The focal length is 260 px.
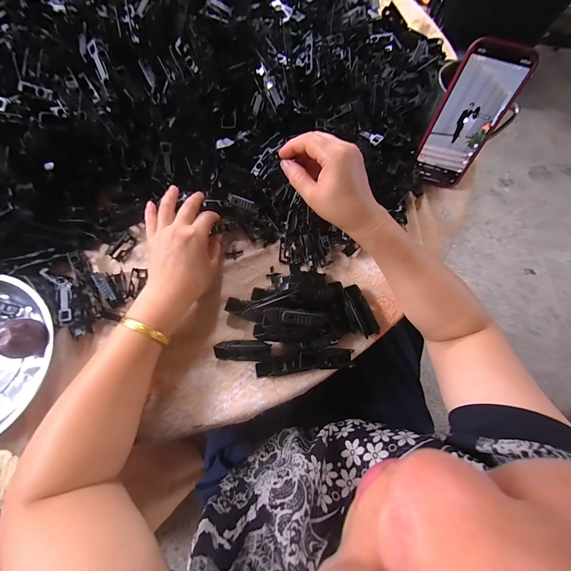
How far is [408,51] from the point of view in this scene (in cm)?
40.6

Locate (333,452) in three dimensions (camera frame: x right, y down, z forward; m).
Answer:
(0.052, 0.183, 0.291)

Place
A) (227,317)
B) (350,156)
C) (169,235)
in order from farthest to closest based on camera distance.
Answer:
(227,317)
(169,235)
(350,156)

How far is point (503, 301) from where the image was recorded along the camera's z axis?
118.5cm

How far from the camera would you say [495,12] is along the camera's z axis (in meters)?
0.874

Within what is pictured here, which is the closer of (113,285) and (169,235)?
(169,235)

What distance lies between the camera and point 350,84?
0.343 meters

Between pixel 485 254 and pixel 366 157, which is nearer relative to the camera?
pixel 366 157

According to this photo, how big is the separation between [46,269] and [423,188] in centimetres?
51.1

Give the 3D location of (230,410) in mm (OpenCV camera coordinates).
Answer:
(-62, 141, 299)

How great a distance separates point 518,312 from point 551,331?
0.553 ft

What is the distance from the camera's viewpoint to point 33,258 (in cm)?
31.8

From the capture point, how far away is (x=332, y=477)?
10.52 inches

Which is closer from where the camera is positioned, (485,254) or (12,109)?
(12,109)

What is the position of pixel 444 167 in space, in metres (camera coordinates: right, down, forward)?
(0.232, -0.172, 0.388)

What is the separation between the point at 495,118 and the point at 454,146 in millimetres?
48

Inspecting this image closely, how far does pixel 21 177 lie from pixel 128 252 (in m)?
0.142

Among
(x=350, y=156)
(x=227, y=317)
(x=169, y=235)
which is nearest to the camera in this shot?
(x=350, y=156)

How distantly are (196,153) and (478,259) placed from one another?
1310mm

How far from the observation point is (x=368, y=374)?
43.5cm

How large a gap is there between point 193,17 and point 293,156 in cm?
21.0

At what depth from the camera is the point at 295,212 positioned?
35.4cm

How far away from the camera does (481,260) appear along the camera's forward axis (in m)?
1.200
